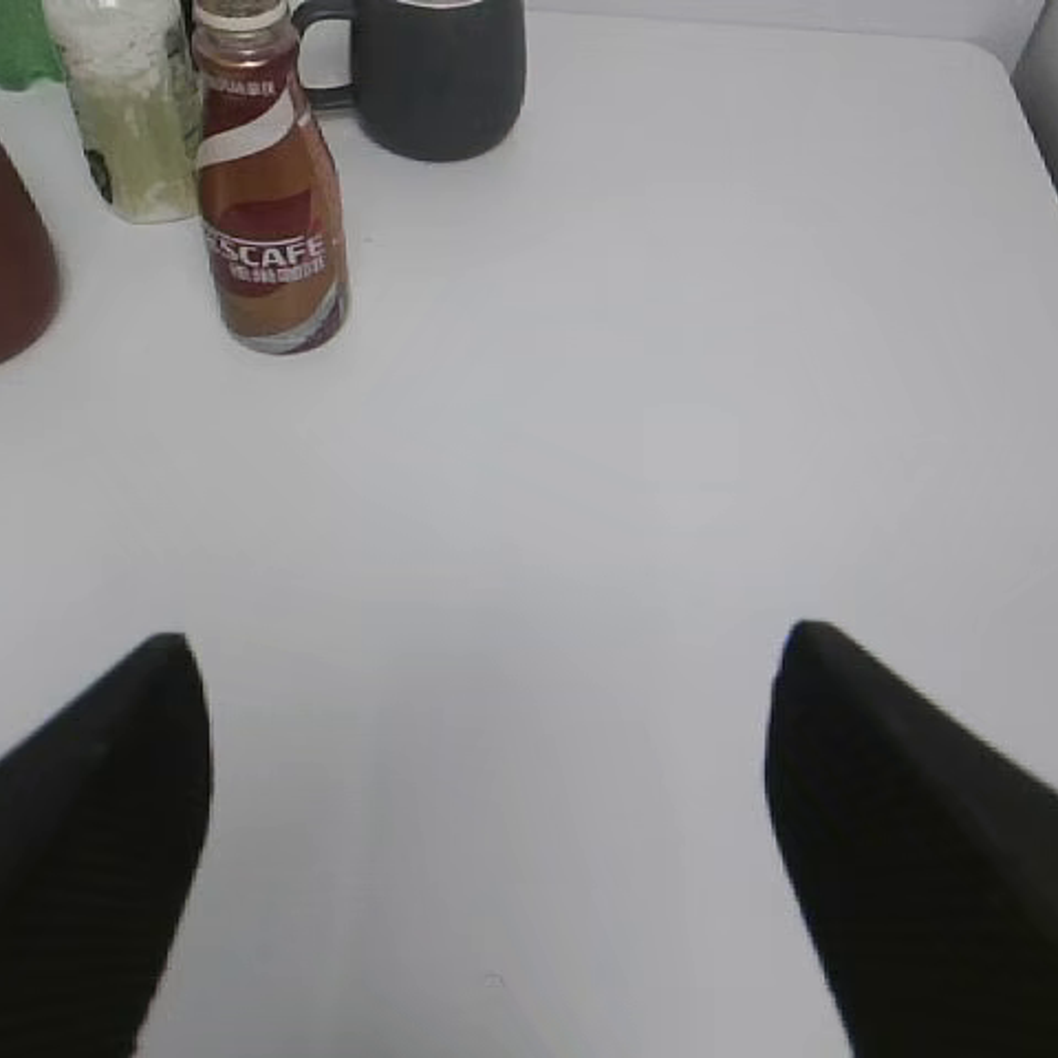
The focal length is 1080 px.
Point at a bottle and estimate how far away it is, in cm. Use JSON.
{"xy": [270, 188], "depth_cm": 39.6}
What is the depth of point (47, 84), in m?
0.568
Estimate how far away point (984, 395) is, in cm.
46.4
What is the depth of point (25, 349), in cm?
45.2
